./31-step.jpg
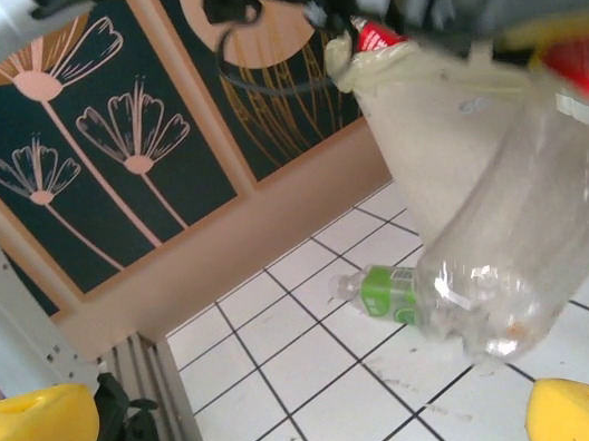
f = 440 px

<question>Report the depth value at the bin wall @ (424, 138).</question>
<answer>41.3 centimeters</answer>
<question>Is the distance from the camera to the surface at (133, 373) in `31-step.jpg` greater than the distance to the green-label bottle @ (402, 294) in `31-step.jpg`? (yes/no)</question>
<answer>yes</answer>
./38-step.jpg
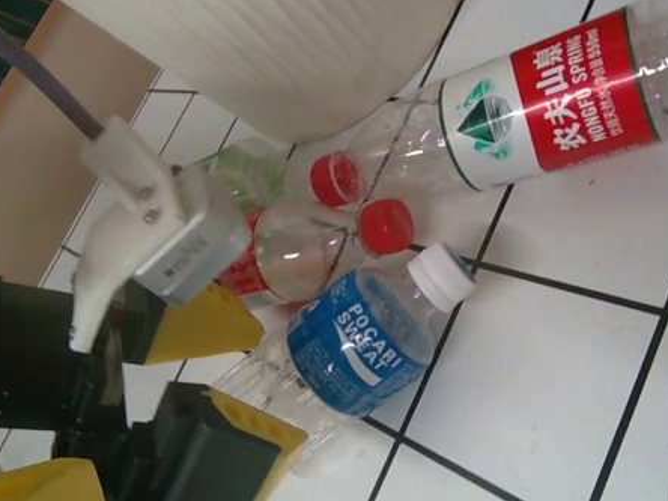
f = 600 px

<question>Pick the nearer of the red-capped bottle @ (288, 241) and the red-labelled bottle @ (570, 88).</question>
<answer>the red-labelled bottle</answer>
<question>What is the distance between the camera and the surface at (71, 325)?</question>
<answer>23.5 centimeters</answer>
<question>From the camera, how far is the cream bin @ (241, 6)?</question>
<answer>34.2 centimeters</answer>
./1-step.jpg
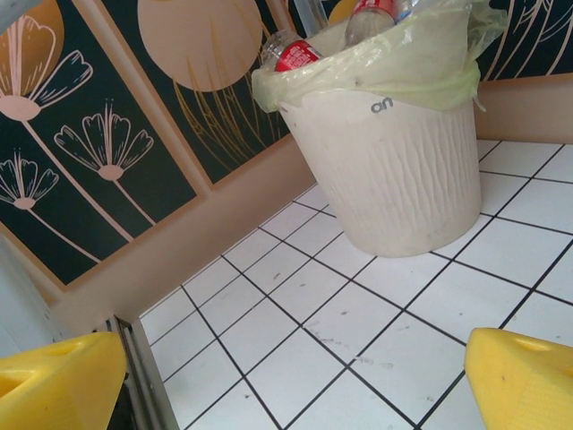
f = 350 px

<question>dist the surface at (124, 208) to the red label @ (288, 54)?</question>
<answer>45.0 centimeters</answer>
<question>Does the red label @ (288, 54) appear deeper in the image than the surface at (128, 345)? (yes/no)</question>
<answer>no</answer>
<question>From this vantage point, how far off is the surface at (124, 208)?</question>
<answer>69.6 centimeters</answer>
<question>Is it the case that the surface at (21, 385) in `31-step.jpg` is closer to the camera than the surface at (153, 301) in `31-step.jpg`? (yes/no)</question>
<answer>yes</answer>
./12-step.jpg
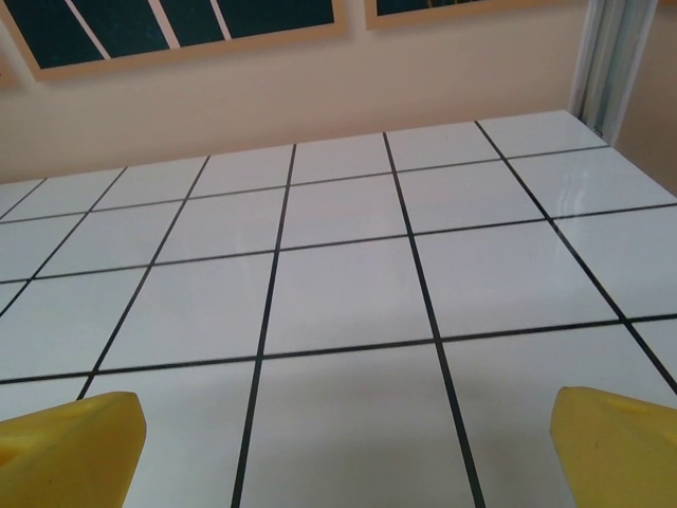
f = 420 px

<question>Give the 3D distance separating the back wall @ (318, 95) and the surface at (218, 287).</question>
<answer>26.2 centimeters</answer>
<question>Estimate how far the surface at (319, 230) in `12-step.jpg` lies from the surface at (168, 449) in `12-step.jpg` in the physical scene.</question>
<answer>18.5 centimeters</answer>
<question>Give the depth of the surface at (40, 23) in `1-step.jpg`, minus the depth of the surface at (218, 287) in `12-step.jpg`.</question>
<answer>27.7 centimeters</answer>
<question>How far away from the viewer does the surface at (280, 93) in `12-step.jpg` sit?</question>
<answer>45.0 centimeters</answer>
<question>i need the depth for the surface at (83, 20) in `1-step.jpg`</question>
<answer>59.4 centimeters</answer>
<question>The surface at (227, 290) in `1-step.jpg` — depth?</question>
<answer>63.1 centimeters</answer>
